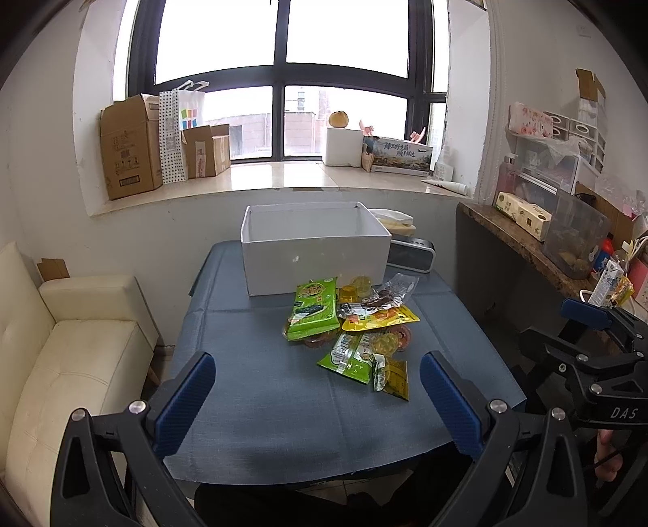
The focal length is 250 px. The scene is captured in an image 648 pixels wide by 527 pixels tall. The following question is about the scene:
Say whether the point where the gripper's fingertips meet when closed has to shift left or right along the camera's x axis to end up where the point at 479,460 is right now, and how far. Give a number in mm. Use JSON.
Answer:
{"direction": "right", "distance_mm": 44}

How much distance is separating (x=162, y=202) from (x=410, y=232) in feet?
2.40

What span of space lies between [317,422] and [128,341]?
771mm

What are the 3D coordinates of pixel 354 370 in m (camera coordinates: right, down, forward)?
(0.050, 0.129, 0.337)

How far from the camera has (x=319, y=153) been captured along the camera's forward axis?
116.1cm

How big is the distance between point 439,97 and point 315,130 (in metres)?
0.66

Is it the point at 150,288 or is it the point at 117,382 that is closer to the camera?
the point at 117,382

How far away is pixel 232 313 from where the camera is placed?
43.8 centimetres

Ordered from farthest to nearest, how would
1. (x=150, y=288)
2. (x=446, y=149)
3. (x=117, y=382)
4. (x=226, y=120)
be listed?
(x=226, y=120) > (x=446, y=149) > (x=150, y=288) > (x=117, y=382)

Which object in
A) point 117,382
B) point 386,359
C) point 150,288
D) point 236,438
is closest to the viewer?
point 236,438

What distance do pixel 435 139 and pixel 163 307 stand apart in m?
1.45

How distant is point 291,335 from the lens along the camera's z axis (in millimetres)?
354

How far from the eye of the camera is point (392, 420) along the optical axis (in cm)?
28.2

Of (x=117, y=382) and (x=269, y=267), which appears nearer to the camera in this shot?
(x=269, y=267)

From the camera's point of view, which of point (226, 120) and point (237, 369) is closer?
point (237, 369)

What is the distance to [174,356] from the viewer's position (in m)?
0.35

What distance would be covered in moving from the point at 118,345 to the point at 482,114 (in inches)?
60.48

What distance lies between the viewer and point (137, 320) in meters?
0.74

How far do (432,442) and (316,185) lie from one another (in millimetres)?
702

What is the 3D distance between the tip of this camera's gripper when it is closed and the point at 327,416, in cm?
21.2

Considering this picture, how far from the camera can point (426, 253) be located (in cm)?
54.5

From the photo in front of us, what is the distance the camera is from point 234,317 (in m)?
0.43

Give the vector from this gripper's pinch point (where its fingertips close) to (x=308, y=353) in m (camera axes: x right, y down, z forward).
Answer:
(-0.017, 0.078, 0.243)

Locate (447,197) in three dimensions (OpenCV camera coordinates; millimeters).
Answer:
(460, -297, 774)

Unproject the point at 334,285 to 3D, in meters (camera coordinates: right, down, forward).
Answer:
(0.026, 0.009, 0.422)

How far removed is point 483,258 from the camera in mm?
966

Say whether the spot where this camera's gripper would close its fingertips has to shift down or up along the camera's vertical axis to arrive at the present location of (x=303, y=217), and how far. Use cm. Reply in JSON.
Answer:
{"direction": "up", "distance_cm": 19.3}
